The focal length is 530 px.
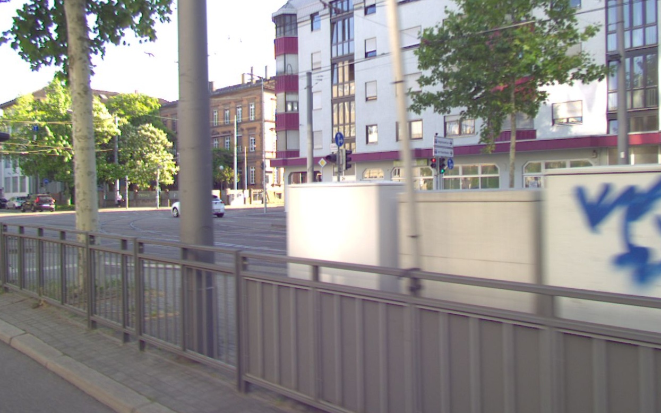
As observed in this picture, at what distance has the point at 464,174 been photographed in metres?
30.3

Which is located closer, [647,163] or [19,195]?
[647,163]

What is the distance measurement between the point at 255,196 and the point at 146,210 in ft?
50.4

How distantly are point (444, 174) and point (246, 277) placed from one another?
18848 mm

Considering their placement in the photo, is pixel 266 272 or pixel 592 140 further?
pixel 592 140

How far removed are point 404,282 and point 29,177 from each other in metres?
66.7

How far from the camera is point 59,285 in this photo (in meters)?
9.79

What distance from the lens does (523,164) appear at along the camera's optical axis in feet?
91.5

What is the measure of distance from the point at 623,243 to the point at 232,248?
1568 centimetres

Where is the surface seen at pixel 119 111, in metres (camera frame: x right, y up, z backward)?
(-28.88, 12.62, -71.39)

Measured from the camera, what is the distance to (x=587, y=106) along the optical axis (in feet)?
84.2

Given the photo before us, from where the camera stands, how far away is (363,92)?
34.7 meters

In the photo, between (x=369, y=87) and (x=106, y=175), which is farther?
(x=106, y=175)

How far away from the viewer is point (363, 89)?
34.7m

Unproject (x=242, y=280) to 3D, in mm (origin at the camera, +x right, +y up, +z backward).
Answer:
(-1613, -1308, -9670)

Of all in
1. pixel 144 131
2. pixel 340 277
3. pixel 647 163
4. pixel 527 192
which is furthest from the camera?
pixel 144 131

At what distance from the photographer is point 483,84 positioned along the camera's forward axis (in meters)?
15.5

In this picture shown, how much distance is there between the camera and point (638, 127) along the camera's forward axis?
25.2 metres

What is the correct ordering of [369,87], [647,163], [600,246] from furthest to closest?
1. [369,87]
2. [647,163]
3. [600,246]

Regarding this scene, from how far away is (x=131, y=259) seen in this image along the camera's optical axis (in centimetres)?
453

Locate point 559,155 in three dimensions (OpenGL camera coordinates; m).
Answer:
(11.00, 2.42, -25.61)

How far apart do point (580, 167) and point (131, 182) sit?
4747 centimetres

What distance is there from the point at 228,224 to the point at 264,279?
2318 cm
